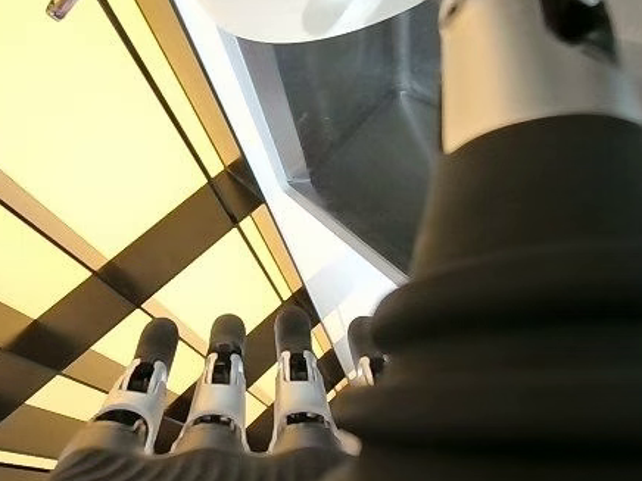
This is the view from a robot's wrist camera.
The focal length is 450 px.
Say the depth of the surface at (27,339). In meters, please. 0.584 meters.
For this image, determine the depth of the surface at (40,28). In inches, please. Around 14.9 inches.
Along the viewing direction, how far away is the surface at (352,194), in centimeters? Somewhere near 63.0 centimeters.
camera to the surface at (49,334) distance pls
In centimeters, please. Close to 60.6 centimeters.
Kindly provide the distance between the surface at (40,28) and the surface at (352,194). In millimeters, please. Somewhere around 413 millimeters.
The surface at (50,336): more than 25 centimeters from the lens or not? yes
